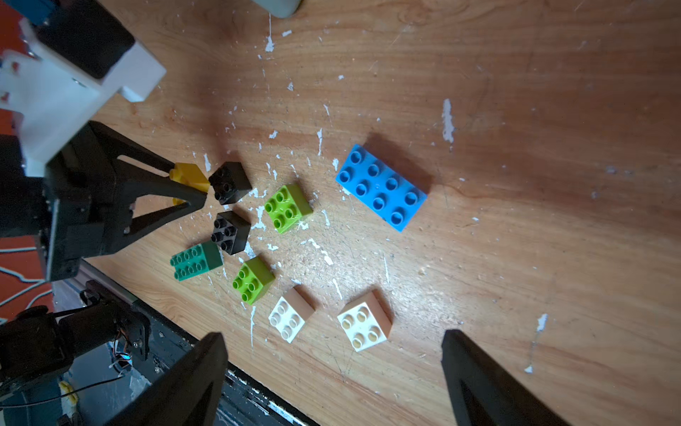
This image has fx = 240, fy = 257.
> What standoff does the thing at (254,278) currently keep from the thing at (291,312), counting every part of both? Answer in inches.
Roughly 0.8in
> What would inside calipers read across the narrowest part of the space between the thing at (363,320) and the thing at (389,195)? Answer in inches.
Roughly 2.4in
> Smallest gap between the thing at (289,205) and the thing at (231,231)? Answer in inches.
Roughly 1.8in
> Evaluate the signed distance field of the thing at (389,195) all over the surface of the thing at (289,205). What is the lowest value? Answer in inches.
Roughly 1.7in
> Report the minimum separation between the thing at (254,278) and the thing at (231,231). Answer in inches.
Roughly 0.7in
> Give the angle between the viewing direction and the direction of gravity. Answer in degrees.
Roughly 26°
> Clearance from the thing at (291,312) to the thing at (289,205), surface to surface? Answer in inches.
Roughly 2.2in
